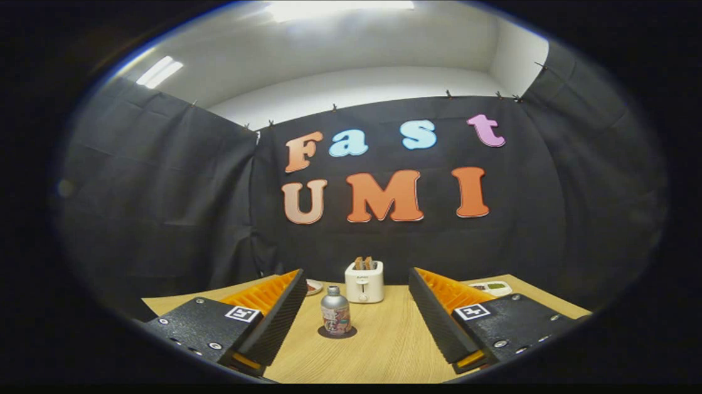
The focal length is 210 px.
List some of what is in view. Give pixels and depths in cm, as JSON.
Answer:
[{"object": "white toaster", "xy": [364, 282], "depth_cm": 61.5}, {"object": "small plate", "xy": [313, 287], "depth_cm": 82.8}, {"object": "dark round coaster", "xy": [337, 333], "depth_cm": 42.0}, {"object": "wooden table", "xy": [384, 349], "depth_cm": 33.8}]

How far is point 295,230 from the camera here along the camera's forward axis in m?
1.122

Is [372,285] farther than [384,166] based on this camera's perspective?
No

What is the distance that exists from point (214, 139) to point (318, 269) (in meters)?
1.054

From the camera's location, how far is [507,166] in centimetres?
80.2

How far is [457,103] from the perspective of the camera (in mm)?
915

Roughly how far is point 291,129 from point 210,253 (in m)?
0.980

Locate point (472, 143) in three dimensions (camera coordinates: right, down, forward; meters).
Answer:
(0.610, -0.316, 0.877)

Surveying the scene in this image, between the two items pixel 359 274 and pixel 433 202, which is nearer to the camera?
pixel 359 274

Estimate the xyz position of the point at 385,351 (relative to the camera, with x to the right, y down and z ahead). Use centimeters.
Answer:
(7.7, 39.6, 32.5)

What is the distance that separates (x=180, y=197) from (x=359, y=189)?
0.926m

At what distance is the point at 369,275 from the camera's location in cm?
62.0

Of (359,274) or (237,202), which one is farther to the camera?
(237,202)

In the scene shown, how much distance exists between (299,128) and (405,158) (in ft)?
2.279

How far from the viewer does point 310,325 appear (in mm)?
476

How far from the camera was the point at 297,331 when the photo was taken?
1.409 feet

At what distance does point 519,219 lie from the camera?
2.480 ft

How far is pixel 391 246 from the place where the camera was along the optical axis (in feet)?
3.108
